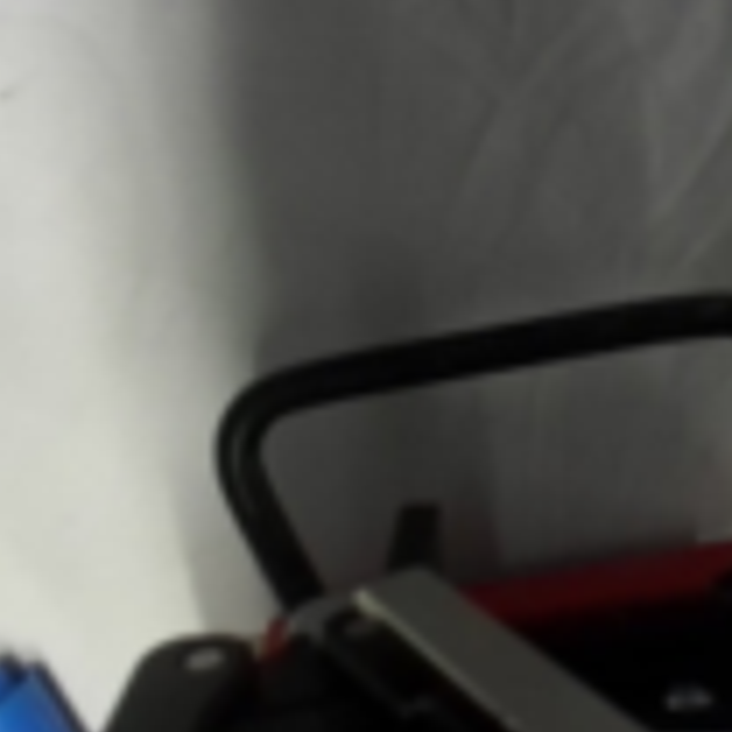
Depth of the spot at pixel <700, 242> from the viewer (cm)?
18.3 cm

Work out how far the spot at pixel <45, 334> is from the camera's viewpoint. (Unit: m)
0.196 m

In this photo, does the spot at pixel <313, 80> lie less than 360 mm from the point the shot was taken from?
Yes

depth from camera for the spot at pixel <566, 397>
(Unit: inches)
7.6 in

